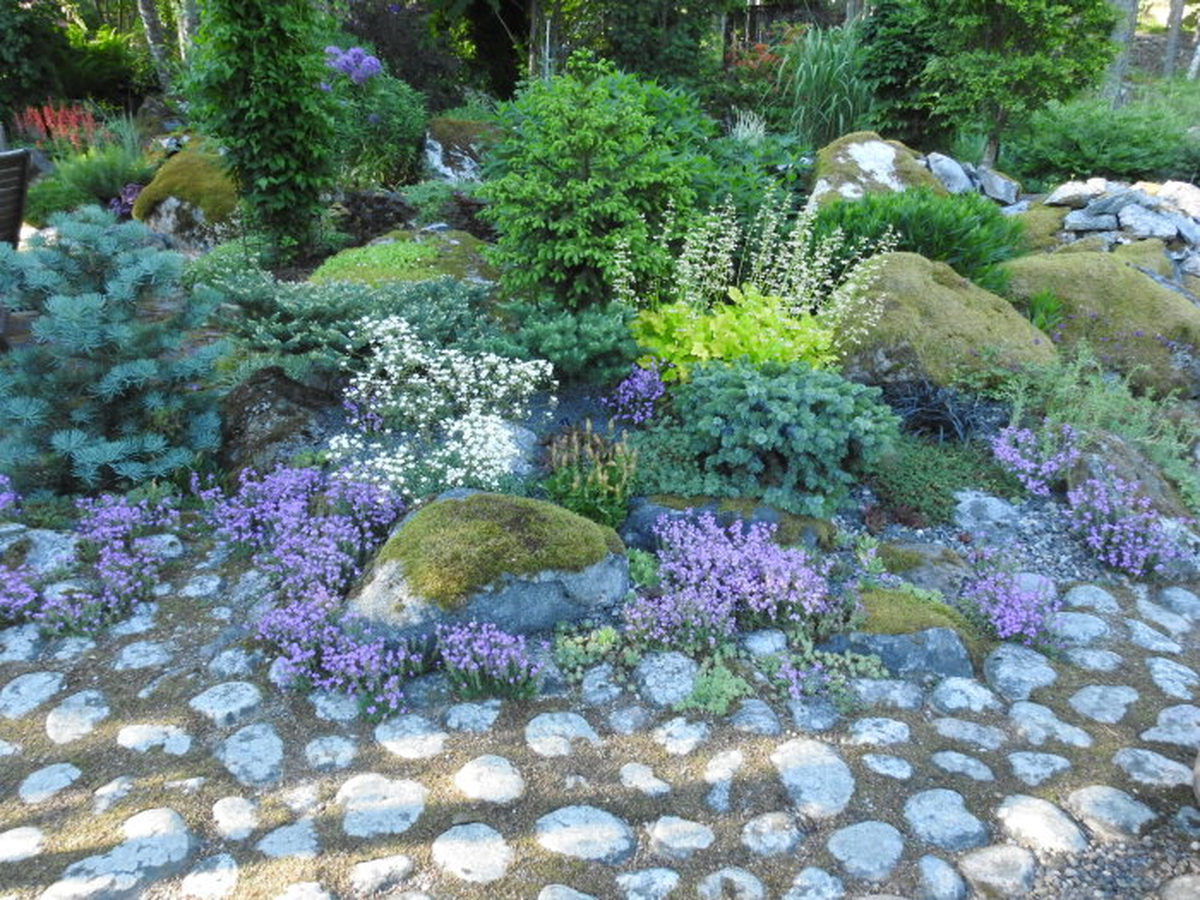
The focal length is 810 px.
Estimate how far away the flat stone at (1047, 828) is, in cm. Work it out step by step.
Edges: (998, 807), (1087, 845)
Physical size ≈ 32.9 cm
Apparent size = sqrt((1087 - 998)^2 + (845 - 807)^2) = 97 px
Distance = focal length * physical size / apparent size = 810 * 32.9 / 97 = 274.7 cm
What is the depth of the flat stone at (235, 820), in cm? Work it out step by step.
Edges: (212, 818), (258, 818)
Physical size ≈ 15.5 cm
Apparent size = 258 - 212 = 46 px
Distance = focal length * physical size / apparent size = 810 * 15.5 / 46 = 272.9 cm
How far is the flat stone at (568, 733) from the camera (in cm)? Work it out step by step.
Edges: (526, 746), (591, 727)
Physical size ≈ 26.6 cm
Apparent size = sqrt((591 - 526)^2 + (746 - 727)^2) = 68 px
Distance = focal length * physical size / apparent size = 810 * 26.6 / 68 = 316.9 cm
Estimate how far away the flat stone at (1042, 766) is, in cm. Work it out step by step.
Edges: (1008, 760), (1070, 764)
Physical size ≈ 23.4 cm
Apparent size = sqrt((1070 - 1008)^2 + (764 - 760)^2) = 62 px
Distance = focal length * physical size / apparent size = 810 * 23.4 / 62 = 305.7 cm
